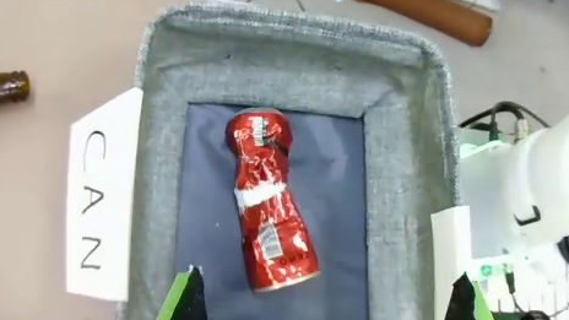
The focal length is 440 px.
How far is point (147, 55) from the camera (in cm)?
27.2
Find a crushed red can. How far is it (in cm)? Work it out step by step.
Location: (281, 259)
Edge pixels: (253, 110), (285, 286)
Size in pixels = sqrt((285 - 253)**2 + (286 - 110)**2) = 179 px
True size ~ 13.1 cm
Depth = focal length * true size / size in pixels = 440 * 13.1 / 179 = 32.2 cm
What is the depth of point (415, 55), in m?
0.334
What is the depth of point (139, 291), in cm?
28.8
